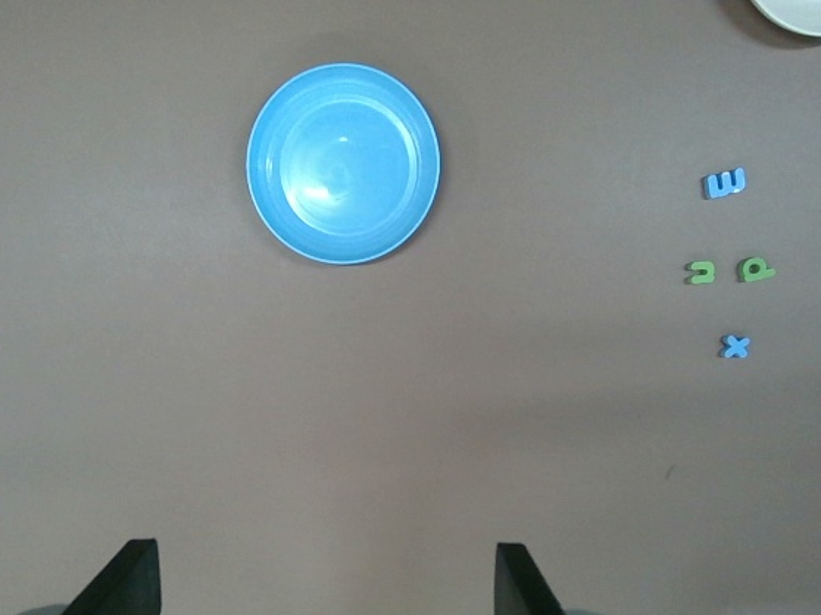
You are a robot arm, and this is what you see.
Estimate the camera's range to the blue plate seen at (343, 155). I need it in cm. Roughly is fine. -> 60 cm
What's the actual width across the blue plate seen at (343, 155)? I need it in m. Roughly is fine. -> 0.20 m
